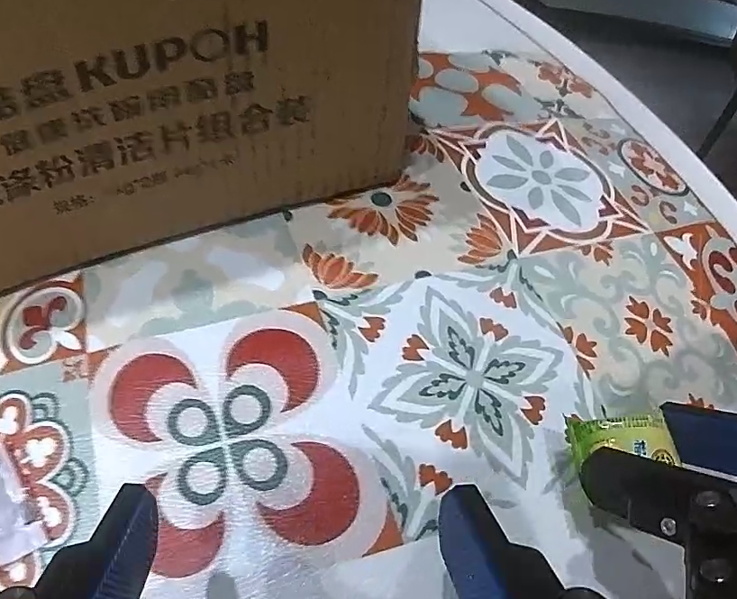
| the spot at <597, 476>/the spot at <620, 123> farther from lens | The spot at <620, 123>. |
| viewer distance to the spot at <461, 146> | 29 cm. |
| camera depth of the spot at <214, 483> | 17 cm. |
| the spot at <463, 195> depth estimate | 27 cm. |
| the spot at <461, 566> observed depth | 10 cm. |
